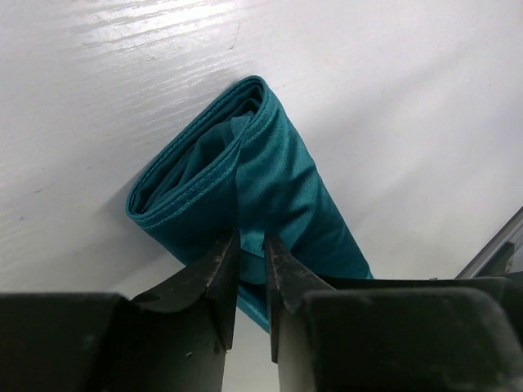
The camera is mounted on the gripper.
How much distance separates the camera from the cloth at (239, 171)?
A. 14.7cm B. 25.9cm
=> A. 14.7cm
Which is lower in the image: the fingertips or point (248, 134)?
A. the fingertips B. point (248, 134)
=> A. the fingertips
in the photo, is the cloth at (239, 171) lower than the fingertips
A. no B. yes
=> A. no
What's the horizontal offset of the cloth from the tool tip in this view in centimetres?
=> 0.5cm left
